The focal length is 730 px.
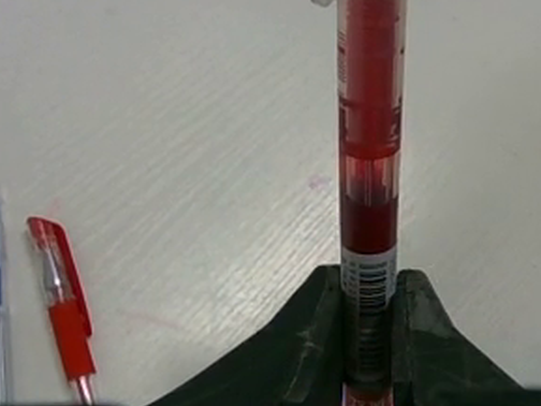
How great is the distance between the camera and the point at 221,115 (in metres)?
0.340

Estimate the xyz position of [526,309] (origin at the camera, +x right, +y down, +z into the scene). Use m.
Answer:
(0.119, 0.050, 0.327)

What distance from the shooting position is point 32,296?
298 millimetres

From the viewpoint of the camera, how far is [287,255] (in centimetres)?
32.0

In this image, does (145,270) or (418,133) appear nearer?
(145,270)

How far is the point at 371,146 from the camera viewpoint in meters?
0.112

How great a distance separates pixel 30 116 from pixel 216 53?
0.086m

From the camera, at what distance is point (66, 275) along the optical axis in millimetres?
298

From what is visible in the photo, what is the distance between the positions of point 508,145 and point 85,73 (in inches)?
8.01

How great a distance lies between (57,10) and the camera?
0.347 m

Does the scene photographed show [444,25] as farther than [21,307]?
Yes

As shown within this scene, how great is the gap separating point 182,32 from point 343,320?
25.4cm

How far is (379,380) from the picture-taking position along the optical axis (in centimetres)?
13.4

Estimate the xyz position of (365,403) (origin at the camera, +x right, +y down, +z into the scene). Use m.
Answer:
(0.018, 0.038, 0.136)

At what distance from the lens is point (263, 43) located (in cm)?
35.8

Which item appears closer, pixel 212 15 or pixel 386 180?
pixel 386 180

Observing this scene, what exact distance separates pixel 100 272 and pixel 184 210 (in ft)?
0.138
